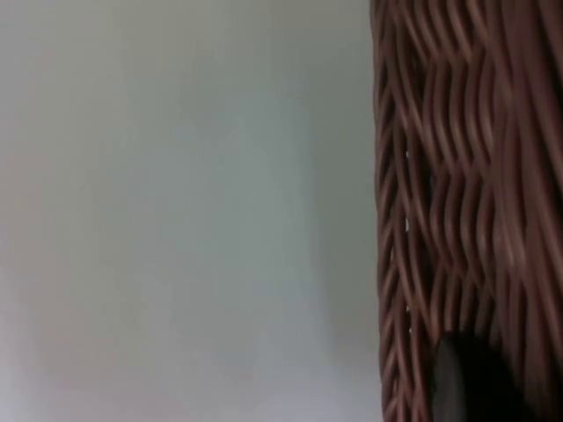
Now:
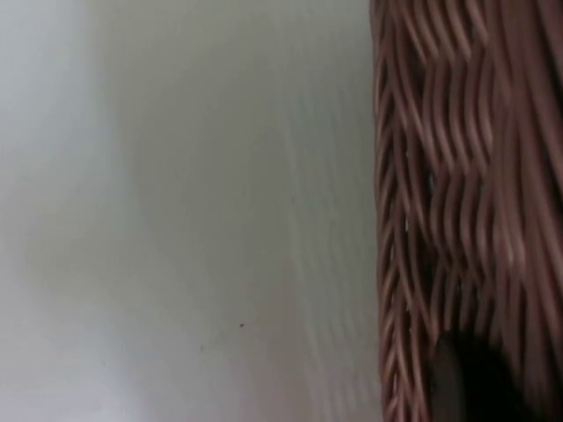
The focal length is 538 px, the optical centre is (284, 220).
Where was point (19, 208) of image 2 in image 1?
out of view
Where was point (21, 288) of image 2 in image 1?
[278, 34]
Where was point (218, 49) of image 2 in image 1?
out of view
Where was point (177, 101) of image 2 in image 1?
out of view
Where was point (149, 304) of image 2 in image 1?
[332, 58]
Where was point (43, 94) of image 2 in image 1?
out of view
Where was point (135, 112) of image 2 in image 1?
out of view
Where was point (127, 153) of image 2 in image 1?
out of view
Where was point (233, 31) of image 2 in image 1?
out of view
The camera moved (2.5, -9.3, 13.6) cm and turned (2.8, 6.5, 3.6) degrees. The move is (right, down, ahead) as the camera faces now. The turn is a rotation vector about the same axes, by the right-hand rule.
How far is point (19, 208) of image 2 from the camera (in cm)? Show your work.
Same point in image 1: out of view, so can't triangulate
Depth by eye ≈ 13.1 cm
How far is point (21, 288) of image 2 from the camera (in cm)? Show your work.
Same point in image 1: (278, 34)
Lens distortion: small
Corrected for the turn = (278, 34) rotated by (-2.8, -6.5, -3.6) degrees = (206, 64)
Shift in y = 64 - 288 = -224 px
Pixels from centre = 64 - 220 = -156 px
Depth = (focal length * move down - pixels from centre * move ahead) / shift = (538 * (-9.3) - (-156) * 13.6) / (-224) = (-5003.4 - (-2121.6)) / (-224) = -2881.8 / (-224) = 12.9 cm
